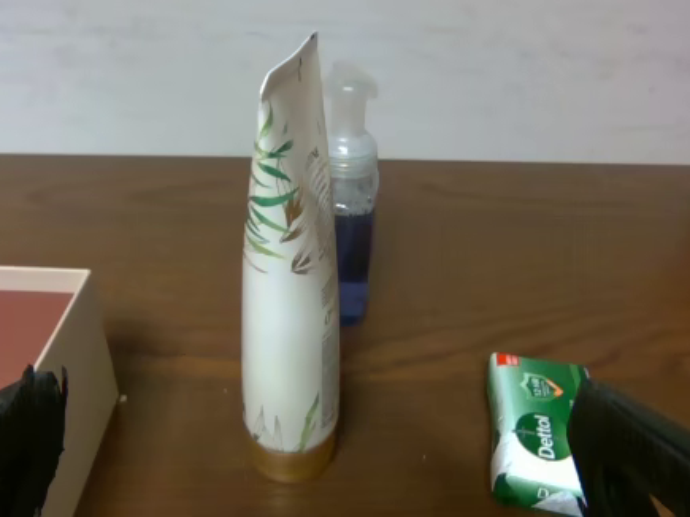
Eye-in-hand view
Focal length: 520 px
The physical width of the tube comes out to 3.8 centimeters.
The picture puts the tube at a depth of 20.0 centimeters.
